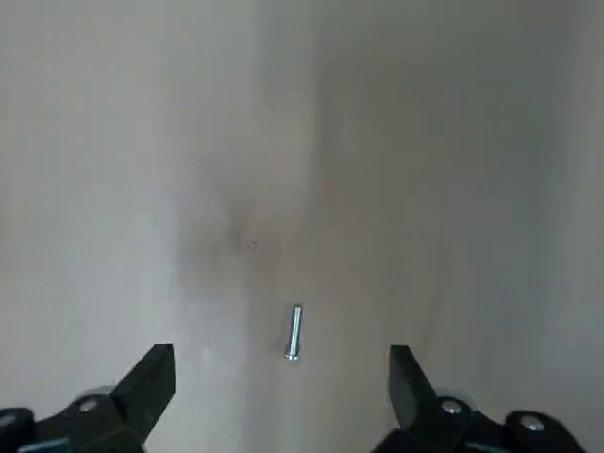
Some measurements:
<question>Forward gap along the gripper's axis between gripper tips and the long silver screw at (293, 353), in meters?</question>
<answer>Around 0.07 m</answer>
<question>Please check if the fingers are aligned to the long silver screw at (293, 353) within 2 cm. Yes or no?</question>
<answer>No</answer>
